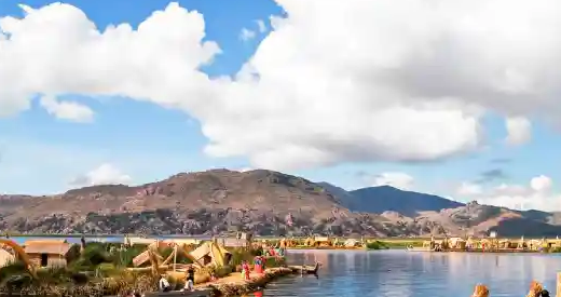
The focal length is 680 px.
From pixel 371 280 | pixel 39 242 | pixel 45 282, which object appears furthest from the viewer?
pixel 371 280

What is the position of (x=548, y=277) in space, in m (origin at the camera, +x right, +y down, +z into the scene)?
(30.19, 14.49, 75.01)

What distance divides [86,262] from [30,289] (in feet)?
30.1

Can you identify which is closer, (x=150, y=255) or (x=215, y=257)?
(x=150, y=255)

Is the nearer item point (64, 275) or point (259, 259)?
point (64, 275)

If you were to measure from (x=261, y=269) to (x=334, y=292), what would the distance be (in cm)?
1284

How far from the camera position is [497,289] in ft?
195

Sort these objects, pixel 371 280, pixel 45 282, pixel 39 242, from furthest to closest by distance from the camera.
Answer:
pixel 371 280
pixel 39 242
pixel 45 282

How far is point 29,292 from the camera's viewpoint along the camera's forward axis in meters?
48.2

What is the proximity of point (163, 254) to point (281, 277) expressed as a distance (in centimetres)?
1384

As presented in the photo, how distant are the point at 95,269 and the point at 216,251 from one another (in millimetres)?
14618

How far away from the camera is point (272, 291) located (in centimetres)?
5608

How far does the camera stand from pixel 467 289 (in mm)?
59553

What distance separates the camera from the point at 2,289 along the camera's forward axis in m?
48.6

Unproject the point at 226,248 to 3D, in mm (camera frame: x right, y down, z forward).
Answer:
(-6368, 11799, 79089)

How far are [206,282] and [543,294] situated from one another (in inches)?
1361

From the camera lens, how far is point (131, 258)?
6250 centimetres

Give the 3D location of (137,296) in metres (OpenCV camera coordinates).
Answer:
(-9.42, 9.78, 44.60)

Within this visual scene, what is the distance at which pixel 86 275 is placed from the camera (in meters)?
51.5

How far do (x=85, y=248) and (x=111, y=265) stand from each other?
8.11 m

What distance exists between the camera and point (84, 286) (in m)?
47.7

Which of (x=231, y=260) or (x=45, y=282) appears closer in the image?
(x=45, y=282)

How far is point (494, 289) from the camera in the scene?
59.6 meters
